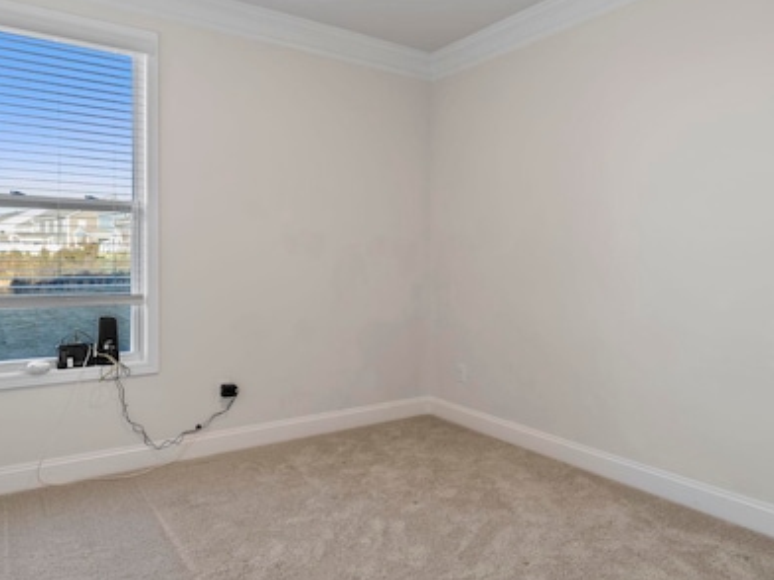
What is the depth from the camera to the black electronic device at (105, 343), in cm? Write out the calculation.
Edges: (110, 315), (104, 365)
Physical size across the line of sight ≈ 27.3 cm
Size in pixels = sqrt((110 - 104)^2 + (365 - 315)^2) = 50 px
Focal length ≈ 570 px
Distance from the camera = focal length * physical size / size in pixels = 570 * 27.3 / 50 = 311.2 cm
